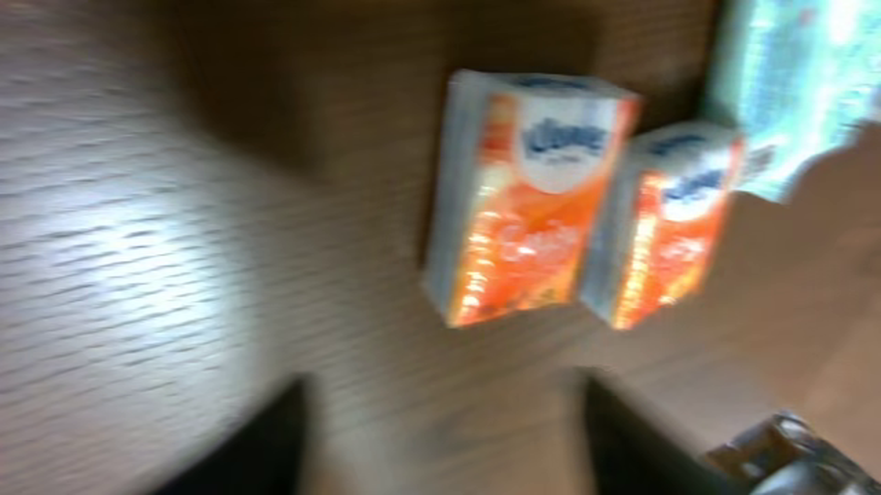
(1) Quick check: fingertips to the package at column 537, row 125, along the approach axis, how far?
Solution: Projected onto the approach axis, the distance from the fingertips to the package at column 537, row 125 comes to 4.8 cm.
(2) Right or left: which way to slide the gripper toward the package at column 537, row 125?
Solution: To reach the package at column 537, row 125, the hand has to go right.
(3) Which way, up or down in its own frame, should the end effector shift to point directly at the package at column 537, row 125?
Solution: In the gripper's own frame, the vertical direction toward the package at column 537, row 125 is up.
